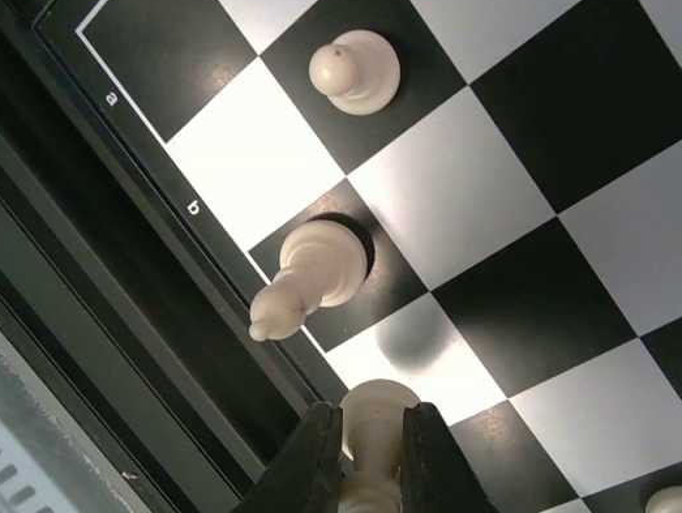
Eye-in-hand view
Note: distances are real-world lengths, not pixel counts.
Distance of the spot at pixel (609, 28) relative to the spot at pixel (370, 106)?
45 millimetres.
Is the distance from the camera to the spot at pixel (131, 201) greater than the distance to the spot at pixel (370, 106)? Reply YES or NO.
YES.
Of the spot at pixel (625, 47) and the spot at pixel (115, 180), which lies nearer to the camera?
The spot at pixel (625, 47).
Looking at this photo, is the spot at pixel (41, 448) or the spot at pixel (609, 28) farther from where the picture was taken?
The spot at pixel (41, 448).
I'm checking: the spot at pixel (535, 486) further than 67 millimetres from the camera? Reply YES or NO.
YES.
